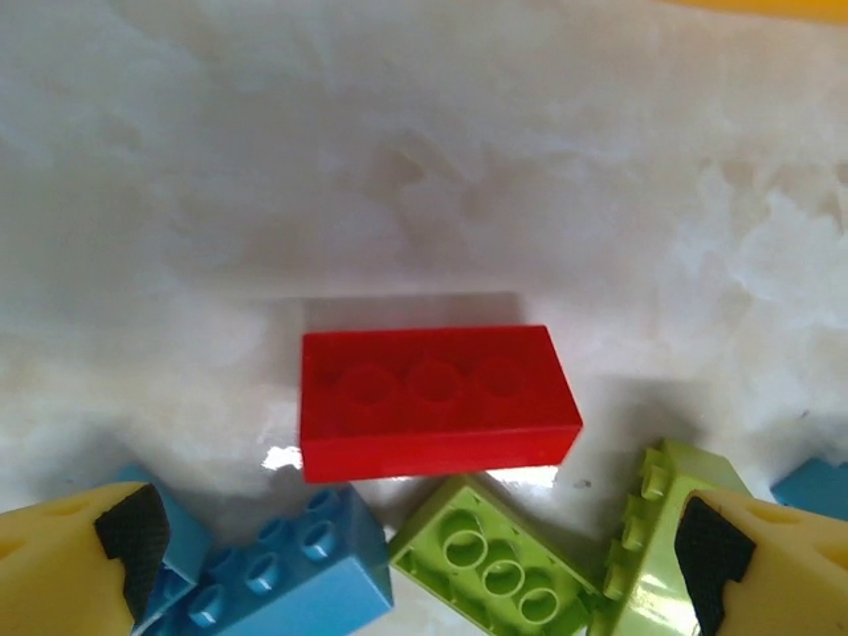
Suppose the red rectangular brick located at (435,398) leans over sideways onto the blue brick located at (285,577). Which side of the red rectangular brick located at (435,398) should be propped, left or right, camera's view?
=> left
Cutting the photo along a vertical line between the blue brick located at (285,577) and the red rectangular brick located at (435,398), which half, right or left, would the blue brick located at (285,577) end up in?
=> left
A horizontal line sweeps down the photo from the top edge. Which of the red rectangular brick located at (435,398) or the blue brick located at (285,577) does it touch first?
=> the red rectangular brick
